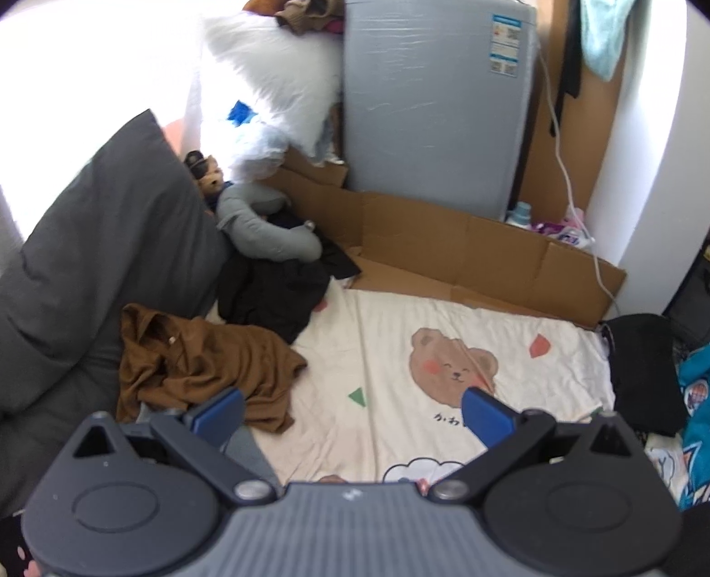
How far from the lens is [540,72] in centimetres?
67.7

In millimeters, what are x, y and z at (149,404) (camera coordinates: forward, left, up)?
(487, 362, -198)

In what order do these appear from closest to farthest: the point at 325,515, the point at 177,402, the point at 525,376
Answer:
the point at 325,515, the point at 177,402, the point at 525,376

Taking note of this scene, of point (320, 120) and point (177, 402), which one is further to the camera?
point (320, 120)

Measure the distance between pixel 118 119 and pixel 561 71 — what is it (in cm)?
105.4

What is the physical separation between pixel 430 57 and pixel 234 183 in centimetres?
55.7

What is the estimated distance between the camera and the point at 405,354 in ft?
2.25

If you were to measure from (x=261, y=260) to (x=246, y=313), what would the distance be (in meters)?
0.13

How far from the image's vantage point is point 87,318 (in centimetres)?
44.6

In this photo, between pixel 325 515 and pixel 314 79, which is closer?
pixel 325 515

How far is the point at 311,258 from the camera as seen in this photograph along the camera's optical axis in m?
0.79

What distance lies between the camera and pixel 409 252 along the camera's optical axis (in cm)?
94.5

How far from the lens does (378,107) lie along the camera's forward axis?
0.72 m

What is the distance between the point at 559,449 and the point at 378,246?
2.991 feet

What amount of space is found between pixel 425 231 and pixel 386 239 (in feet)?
0.38

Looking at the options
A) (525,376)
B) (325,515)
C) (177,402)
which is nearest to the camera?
(325,515)

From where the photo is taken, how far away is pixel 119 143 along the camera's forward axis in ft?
1.62

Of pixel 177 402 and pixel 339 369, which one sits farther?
pixel 339 369

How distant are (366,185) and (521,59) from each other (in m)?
0.53

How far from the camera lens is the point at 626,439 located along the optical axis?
0.211ft

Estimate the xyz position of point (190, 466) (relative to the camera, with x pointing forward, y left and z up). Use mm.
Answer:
(65, 39, -42)

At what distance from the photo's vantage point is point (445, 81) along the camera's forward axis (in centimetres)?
62.7

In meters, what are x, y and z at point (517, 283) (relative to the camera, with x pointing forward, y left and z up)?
(0.825, -0.433, 0.020)
